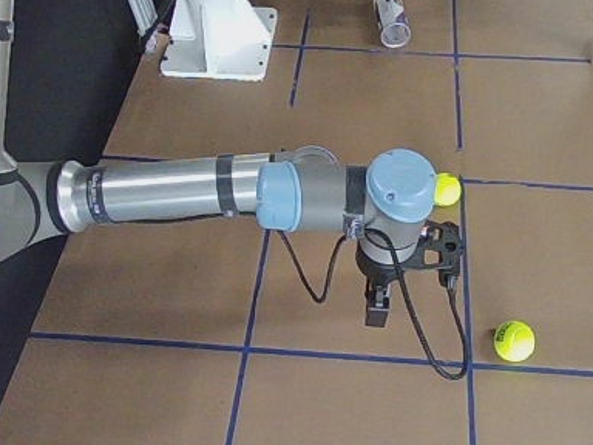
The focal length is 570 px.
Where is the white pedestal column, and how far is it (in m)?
(213, 33), 1.369 m
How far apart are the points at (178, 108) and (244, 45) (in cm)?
24.5
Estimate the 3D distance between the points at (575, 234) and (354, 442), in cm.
59.8
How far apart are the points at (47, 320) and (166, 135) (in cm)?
46.8
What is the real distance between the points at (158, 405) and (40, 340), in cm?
26.0
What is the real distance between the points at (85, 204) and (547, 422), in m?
0.791
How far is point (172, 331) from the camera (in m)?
1.038
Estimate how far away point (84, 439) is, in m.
0.936
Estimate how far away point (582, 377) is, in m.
0.993
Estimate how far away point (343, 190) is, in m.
0.608
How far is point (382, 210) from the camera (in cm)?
60.9
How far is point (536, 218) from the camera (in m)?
1.180
